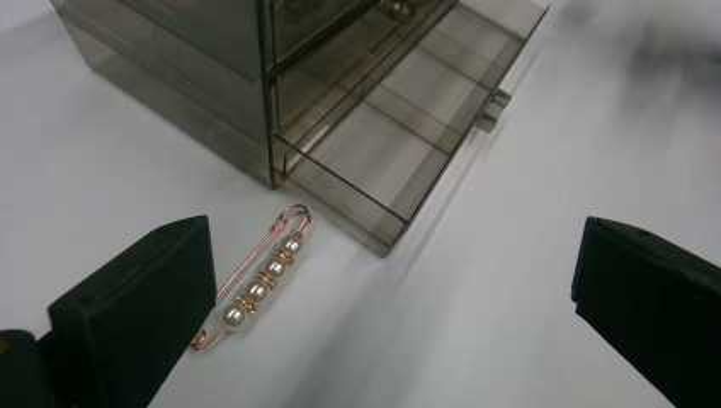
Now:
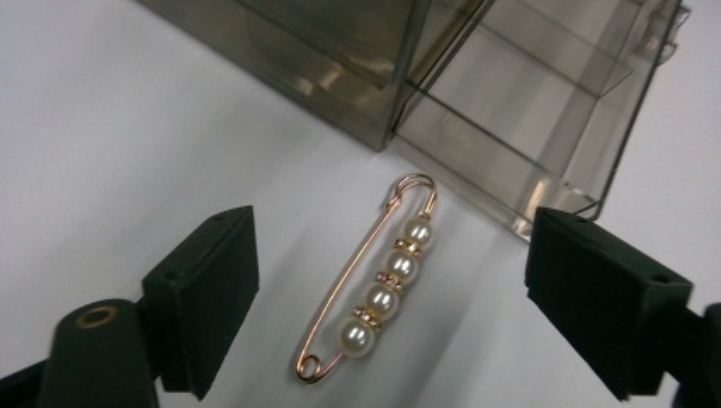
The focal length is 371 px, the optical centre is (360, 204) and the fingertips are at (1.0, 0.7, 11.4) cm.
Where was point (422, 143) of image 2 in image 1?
[307, 185]
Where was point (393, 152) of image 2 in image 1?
[285, 190]
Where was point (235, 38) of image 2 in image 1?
[173, 108]
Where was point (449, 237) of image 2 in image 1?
[320, 250]
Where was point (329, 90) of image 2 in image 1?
[235, 146]
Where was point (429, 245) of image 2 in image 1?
[301, 255]
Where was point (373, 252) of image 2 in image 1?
[261, 259]
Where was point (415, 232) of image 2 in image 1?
[289, 244]
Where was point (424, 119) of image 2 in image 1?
[308, 168]
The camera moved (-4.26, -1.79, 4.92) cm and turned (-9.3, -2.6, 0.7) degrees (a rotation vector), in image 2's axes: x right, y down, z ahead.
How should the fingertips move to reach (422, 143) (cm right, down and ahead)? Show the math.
Match in image 1: (307, 185)
Lens distortion: small
Without the rotation = (307, 185) rotated by (9.3, 2.6, -0.7) degrees = (323, 124)
Shift in x = 323 − 422 = -99 px
Pixels from centre = 323 − 360 = -37 px
Depth = (focal length × move right − pixels from centre × move ahead) ÷ shift = (371 × (-4.26) − (-37) × 4.92) ÷ (-99) = (-1580.46 − (-182.04)) ÷ (-99) = -1398.42 ÷ (-99) = 14.1 cm
Right of the camera = (x − centre x) × depth ÷ focal length = (422 − 360) × 14.1 ÷ 371 = 2.4 cm
Down from the camera = (y − centre y) × depth ÷ focal length = (143 − 204) × 14.1 ÷ 371 = -2.3 cm
From the fingertips = (right, down, depth) − fingertips = (2.4, -2.3, 14.1) − (1.0, 0.7, 11.4) = (1.4, -3.0, 2.7) cm
Between the fingers? no
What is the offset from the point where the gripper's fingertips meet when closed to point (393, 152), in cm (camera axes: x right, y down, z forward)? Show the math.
Match in image 1: (285, 190)
Lens distortion: small
Without the rotation = (285, 190) rotated by (9.3, 2.6, -0.7) degrees = (301, 130)
Shift in x = 301 − 393 = -92 px
Pixels from centre = 301 − 360 = -59 px
Depth = (focal length × move right − pixels from centre × move ahead) ÷ shift = (371 × (-4.26) − (-59) × 4.92) ÷ (-92) = (-1580.46 − (-290.28)) ÷ (-92) = -1290.18 ÷ (-92) = 14.0 cm
Right of the camera = (x − centre x) × depth ÷ focal length = (393 − 360) × 14.0 ÷ 371 = 1.2 cm
Down from the camera = (y − centre y) × depth ÷ focal length = (152 − 204) × 14.0 ÷ 371 = -2.0 cm
From the fingertips = (right, down, depth) − fingertips = (1.2, -2.0, 14.0) − (1.0, 0.7, 11.4) = (0.2, -2.7, 2.6) cm
Between the fingers? no
